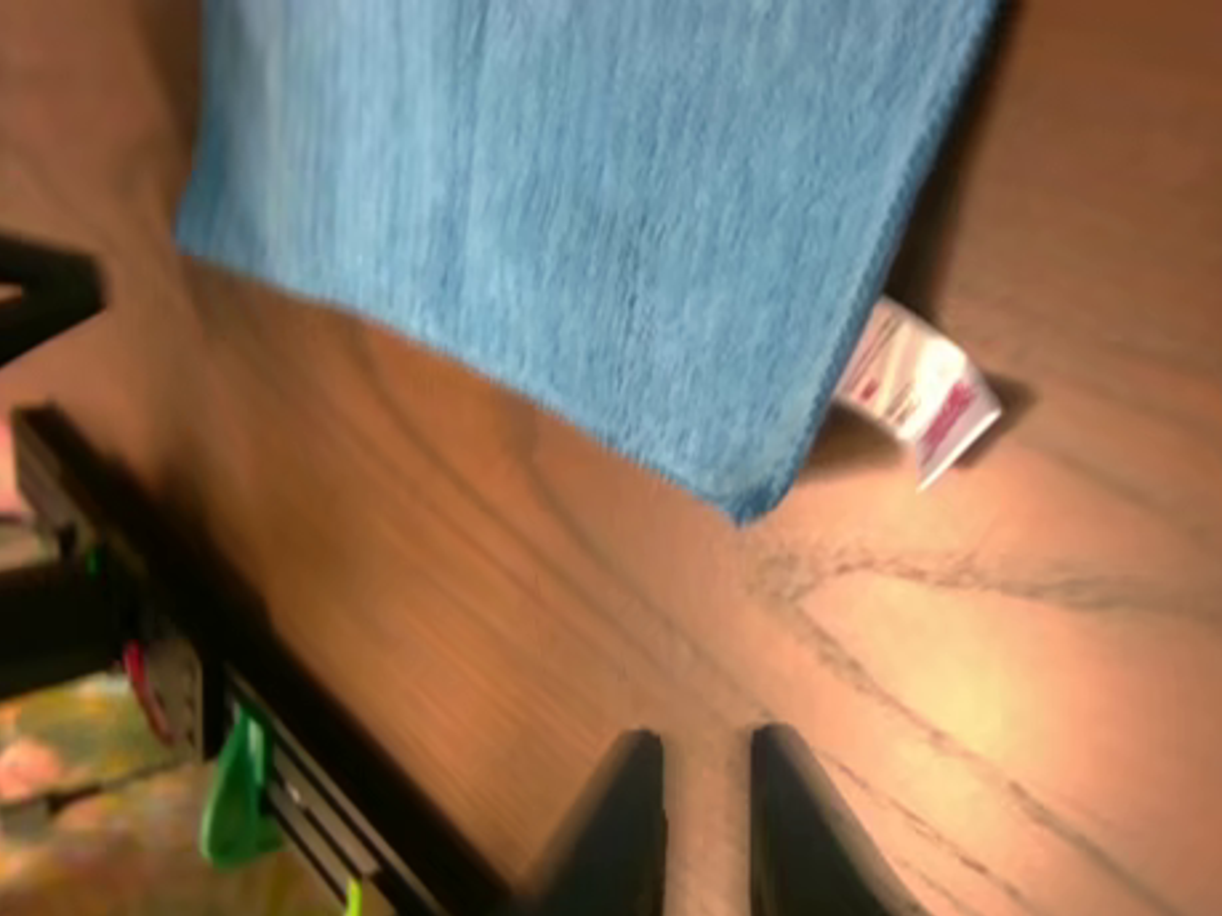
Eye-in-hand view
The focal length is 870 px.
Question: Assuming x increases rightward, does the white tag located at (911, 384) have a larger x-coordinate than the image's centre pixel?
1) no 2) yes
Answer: 2

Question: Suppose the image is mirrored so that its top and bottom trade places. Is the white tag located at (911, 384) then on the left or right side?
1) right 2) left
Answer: 1

